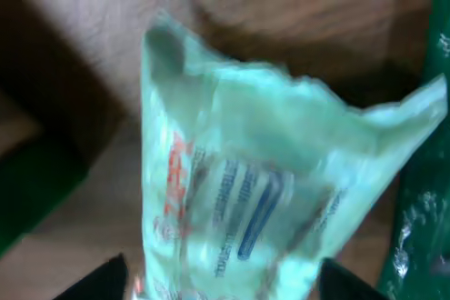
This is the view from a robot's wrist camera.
Should the hand be moved left or right to match up with the pale green packet located at (x=273, y=163)?
I'm going with right.
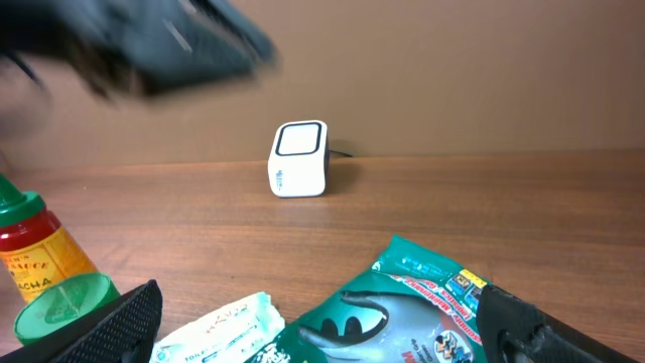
Should the hand be moved left or right to match up with the sauce bottle located at (x=43, y=257)?
I'm going with left.
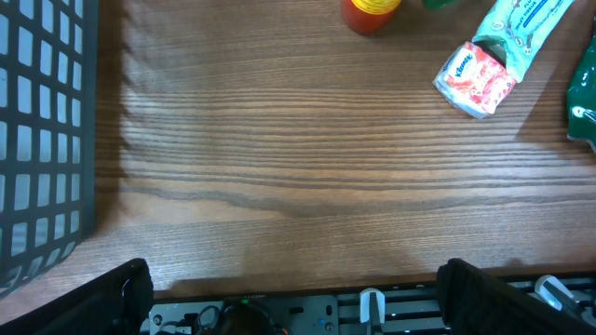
Should the hand be moved left or right to match up with the sauce bottle located at (x=367, y=13)?
I'm going with right.
